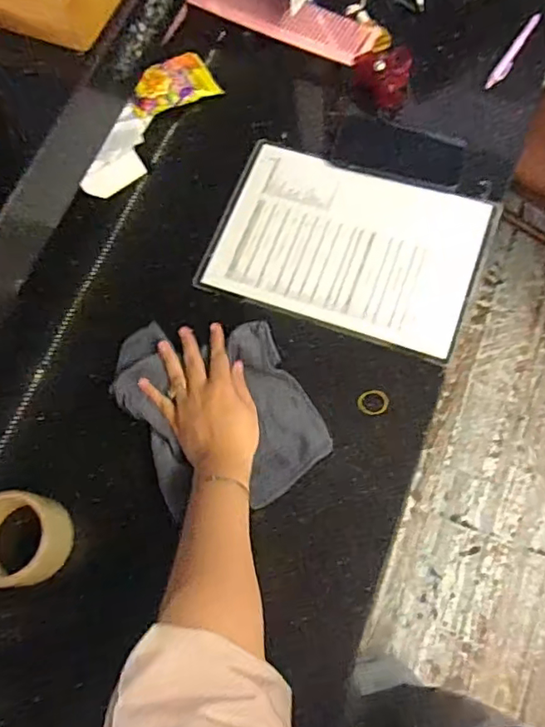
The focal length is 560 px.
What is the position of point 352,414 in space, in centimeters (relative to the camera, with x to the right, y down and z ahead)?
(8.8, 5.6, 60.4)

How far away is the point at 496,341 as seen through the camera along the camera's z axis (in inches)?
60.56

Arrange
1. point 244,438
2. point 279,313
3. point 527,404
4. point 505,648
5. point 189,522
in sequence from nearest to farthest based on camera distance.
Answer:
point 189,522
point 244,438
point 279,313
point 505,648
point 527,404

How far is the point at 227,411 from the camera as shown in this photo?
56.9 centimetres

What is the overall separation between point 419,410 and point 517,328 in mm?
1098

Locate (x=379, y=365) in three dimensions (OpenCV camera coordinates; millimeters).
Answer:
(122, 4, 629)

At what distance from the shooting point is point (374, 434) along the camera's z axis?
0.595 metres

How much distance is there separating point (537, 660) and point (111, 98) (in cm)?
142.4

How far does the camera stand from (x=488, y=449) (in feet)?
4.720

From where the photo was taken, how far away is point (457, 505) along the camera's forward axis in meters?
1.388

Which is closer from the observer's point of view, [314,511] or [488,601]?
[314,511]

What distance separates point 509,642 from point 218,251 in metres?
1.175

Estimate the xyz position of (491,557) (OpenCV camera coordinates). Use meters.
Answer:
(0.545, 0.484, 1.342)

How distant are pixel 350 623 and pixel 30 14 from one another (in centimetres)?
56.0

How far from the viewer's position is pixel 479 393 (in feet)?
4.874

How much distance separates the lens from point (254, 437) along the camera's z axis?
1.870 ft

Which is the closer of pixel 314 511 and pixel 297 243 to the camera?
pixel 314 511

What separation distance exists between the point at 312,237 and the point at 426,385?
227mm

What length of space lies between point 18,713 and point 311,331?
53.5cm

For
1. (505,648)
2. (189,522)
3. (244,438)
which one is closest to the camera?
(189,522)

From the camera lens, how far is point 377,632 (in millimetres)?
1298

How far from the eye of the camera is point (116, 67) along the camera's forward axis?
0.420m

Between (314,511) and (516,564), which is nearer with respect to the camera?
(314,511)
